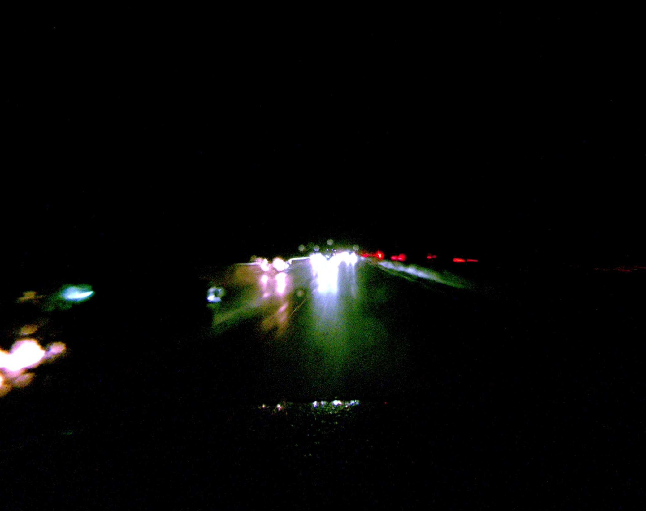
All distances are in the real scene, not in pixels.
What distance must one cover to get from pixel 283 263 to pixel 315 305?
64.4 ft

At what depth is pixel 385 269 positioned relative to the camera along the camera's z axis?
81.5ft

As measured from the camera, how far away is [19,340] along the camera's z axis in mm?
3410

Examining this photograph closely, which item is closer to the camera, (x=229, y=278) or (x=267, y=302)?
(x=267, y=302)

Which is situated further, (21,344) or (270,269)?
(270,269)

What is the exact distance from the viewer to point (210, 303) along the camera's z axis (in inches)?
244

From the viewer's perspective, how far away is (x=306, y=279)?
1858 cm

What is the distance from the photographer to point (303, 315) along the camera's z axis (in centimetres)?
786

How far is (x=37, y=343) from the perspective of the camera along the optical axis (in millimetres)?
3358

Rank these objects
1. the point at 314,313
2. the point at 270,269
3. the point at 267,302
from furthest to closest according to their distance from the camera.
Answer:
the point at 270,269 > the point at 267,302 > the point at 314,313

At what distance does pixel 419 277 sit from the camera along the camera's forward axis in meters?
13.5

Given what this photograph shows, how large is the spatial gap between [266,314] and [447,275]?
6.37 m

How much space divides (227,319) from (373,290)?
20.2ft

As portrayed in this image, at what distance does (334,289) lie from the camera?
13.2 m

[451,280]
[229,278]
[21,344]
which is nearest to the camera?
[21,344]

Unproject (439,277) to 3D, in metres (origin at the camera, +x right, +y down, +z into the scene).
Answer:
(4.51, 0.86, 10.56)

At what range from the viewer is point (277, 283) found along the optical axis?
16.9 m

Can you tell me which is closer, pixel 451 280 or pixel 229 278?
pixel 451 280

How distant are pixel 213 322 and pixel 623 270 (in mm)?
21700

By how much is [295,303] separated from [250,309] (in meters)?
1.63

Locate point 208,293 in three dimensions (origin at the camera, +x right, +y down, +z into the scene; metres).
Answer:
(-2.44, 0.81, 6.26)

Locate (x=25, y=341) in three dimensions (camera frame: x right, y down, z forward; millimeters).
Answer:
(-3265, 941, 3400)

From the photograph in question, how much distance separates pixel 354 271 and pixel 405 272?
21.2 ft
